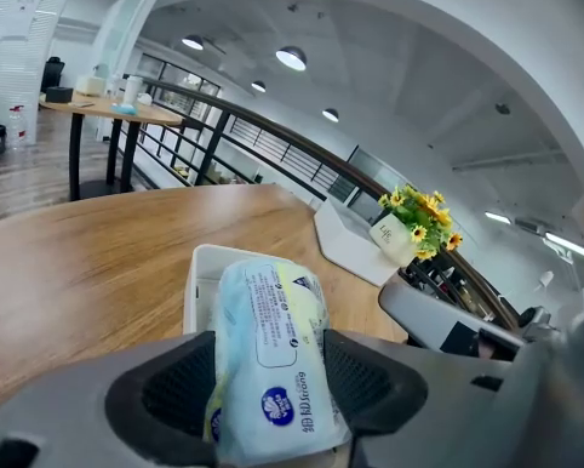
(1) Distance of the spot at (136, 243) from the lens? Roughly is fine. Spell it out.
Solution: seven inches
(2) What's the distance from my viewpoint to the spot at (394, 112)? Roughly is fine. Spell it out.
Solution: one hundred seventy-seven inches
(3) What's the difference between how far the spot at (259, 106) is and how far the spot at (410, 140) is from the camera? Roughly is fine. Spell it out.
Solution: forty-three inches
